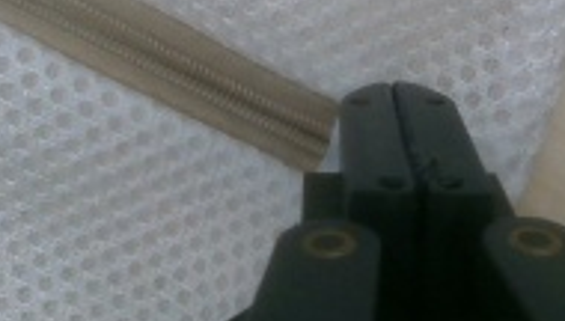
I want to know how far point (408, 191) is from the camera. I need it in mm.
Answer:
approx. 70 mm
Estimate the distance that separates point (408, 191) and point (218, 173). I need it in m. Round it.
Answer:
approx. 0.05 m
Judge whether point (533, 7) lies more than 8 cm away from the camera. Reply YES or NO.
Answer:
YES
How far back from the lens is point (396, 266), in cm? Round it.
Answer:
approx. 7 cm
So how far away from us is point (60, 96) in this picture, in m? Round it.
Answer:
approx. 0.12 m
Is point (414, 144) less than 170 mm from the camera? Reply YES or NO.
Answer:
YES
